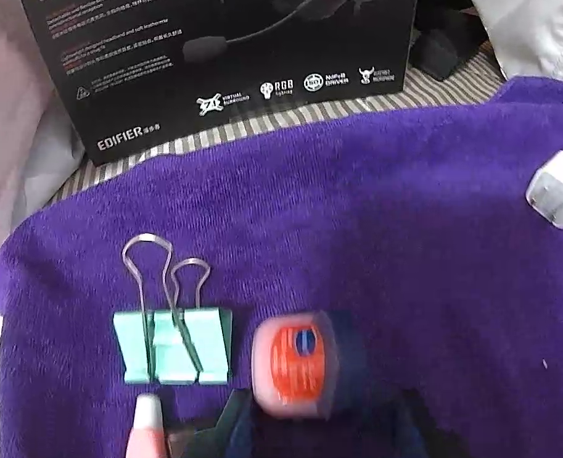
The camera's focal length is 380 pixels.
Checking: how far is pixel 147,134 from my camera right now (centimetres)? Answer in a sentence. It's 21.7 centimetres away.
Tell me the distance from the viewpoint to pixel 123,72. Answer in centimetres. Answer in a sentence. It's about 18.2 centimetres away.
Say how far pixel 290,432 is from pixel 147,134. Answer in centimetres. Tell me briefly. Approximately 18.4 centimetres.
